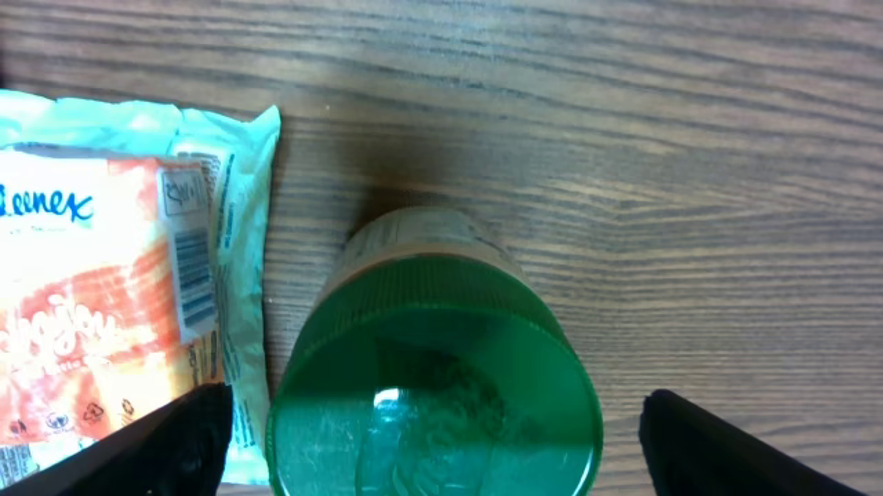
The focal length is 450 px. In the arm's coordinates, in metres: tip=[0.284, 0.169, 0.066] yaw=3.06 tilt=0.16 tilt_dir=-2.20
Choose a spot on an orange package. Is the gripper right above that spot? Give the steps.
Orange package: pixel (108, 314)
Where the gripper would land: (436, 410)
Offset right in the image ≈ -0.079 m
Offset up in the image ≈ 0.013 m
Image right, in the arm's axes = (cos(yaw), sin(yaw)) = (cos(3.06), sin(3.06)) = (-0.997, 0.082)
Image up, in the arm's axes = (-sin(yaw), cos(yaw)) = (-0.082, -0.997)
Move = offset right × image right + offset up × image up = -0.079 × (-0.997, 0.082) + 0.013 × (-0.082, -0.997) = (0.078, -0.019) m
Goal = tip + move = (0.284, 0.169) + (0.078, -0.019) = (0.362, 0.150) m
Length of the move = √(0.078² + (-0.019)²) = 0.080 m
Lined up (within 0.02 m)? 0.080 ≥ 0.02, so no
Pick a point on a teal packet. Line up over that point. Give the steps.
Teal packet: pixel (130, 128)
Where the gripper would land: (436, 410)
Offset right in the image ≈ -0.089 m
Offset up in the image ≈ 0.056 m
Image right, in the arm's axes = (cos(yaw), sin(yaw)) = (cos(3.06), sin(3.06)) = (-0.997, 0.082)
Image up, in the arm's axes = (-sin(yaw), cos(yaw)) = (-0.082, -0.997)
Move = offset right × image right + offset up × image up = -0.089 × (-0.997, 0.082) + 0.056 × (-0.082, -0.997) = (0.084, -0.063) m
Goal = tip + move = (0.284, 0.169) + (0.084, -0.063) = (0.368, 0.106) m
Length of the move = √(0.084² + (-0.063)²) = 0.105 m
Lined up before moving (within 0.02 m)? 0.105 ≥ 0.02, so no
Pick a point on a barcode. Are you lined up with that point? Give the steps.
Barcode: pixel (191, 240)
Where the gripper would land: (436, 410)
Offset right in the image ≈ -0.061 m
Offset up in the image ≈ 0.028 m
Image right, in the arm's axes = (cos(yaw), sin(yaw)) = (cos(3.06), sin(3.06)) = (-0.997, 0.082)
Image up, in the arm's axes = (-sin(yaw), cos(yaw)) = (-0.082, -0.997)
Move = offset right × image right + offset up × image up = -0.061 × (-0.997, 0.082) + 0.028 × (-0.082, -0.997) = (0.059, -0.033) m
Goal = tip + move = (0.284, 0.169) + (0.059, -0.033) = (0.343, 0.136) m
Length of the move = √(0.059² + (-0.033)²) = 0.068 m
Lined up (within 0.02 m)? 0.068 ≥ 0.02, so no
